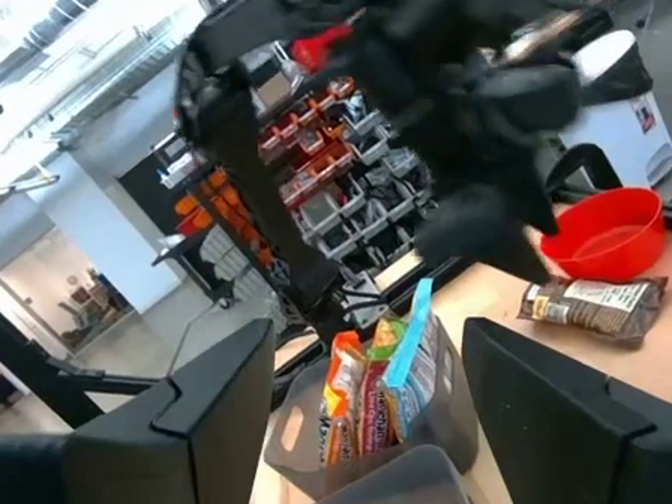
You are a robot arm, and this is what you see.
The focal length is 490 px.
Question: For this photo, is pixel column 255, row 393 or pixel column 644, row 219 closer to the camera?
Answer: Pixel column 255, row 393.

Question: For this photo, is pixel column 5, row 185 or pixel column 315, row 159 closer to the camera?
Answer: Pixel column 315, row 159.

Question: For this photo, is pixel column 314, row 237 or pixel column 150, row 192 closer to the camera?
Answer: Pixel column 314, row 237.

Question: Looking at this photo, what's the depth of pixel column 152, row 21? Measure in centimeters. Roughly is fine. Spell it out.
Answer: Four hundred twenty-seven centimetres.

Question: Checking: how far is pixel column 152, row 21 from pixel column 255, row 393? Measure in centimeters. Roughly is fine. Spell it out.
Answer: Four hundred ninety-five centimetres.

